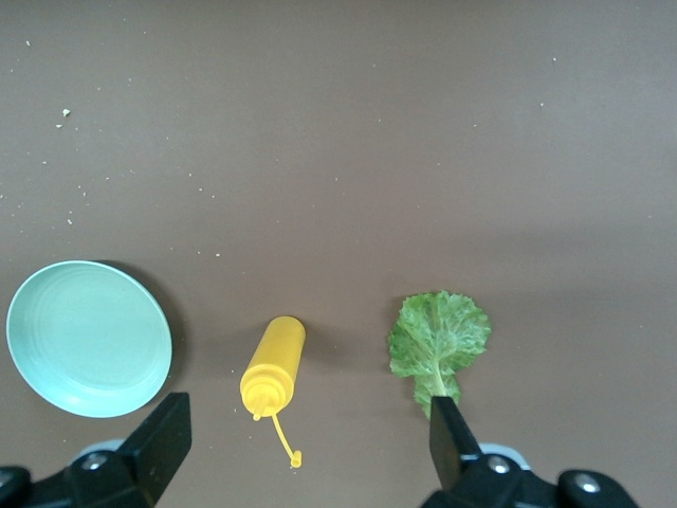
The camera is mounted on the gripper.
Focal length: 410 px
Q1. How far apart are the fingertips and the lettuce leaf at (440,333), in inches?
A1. Distance is 12.9in.

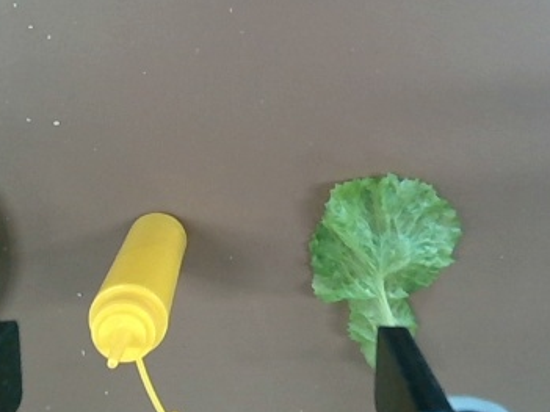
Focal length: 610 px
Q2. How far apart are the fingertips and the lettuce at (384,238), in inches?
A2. Distance is 13.0in.

